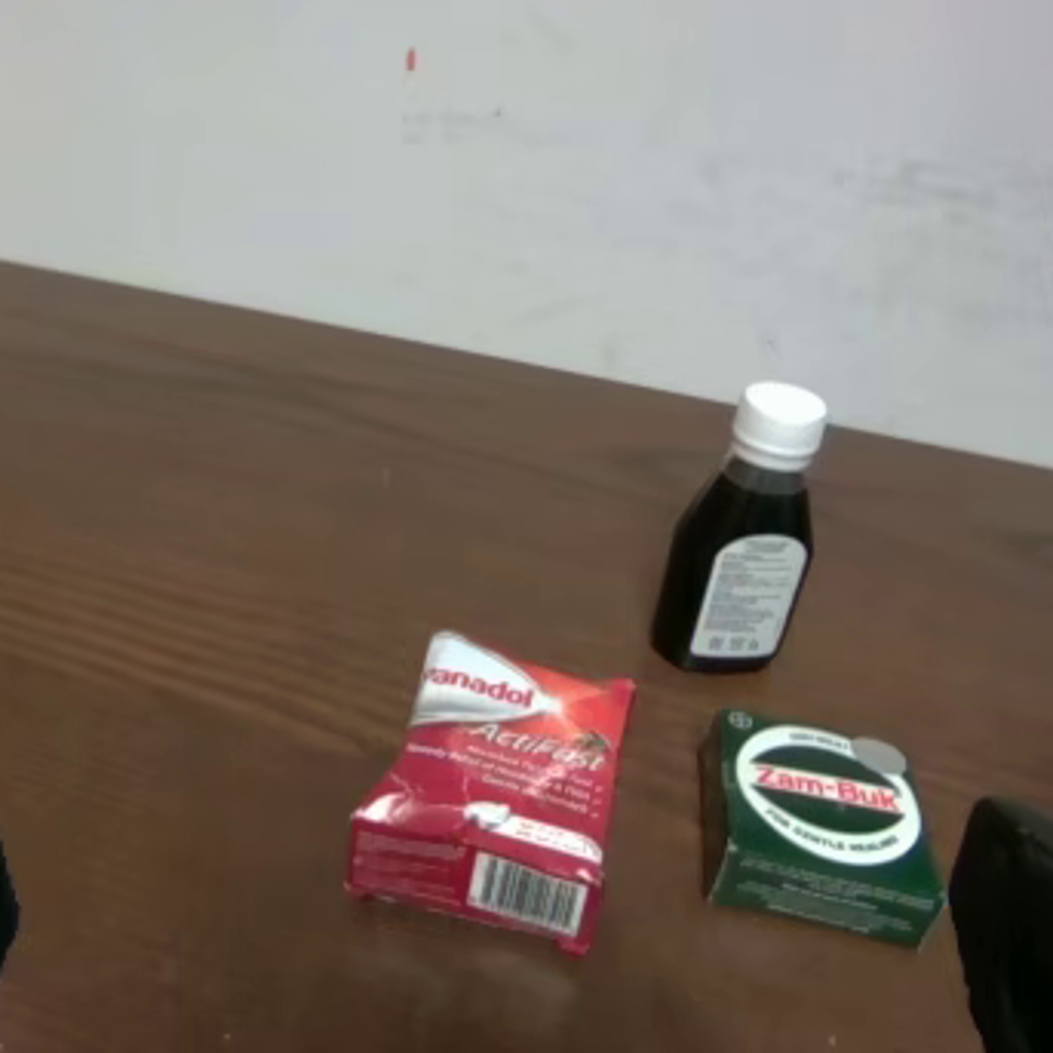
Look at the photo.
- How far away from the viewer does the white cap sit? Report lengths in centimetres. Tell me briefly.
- The camera is 33.6 cm from the white cap.
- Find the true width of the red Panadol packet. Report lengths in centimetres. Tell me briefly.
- roughly 6.1 cm
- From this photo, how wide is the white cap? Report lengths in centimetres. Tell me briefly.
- Close to 2.9 cm.
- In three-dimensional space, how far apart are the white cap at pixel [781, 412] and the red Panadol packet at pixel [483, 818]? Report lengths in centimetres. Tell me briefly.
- 16.8 cm or so.
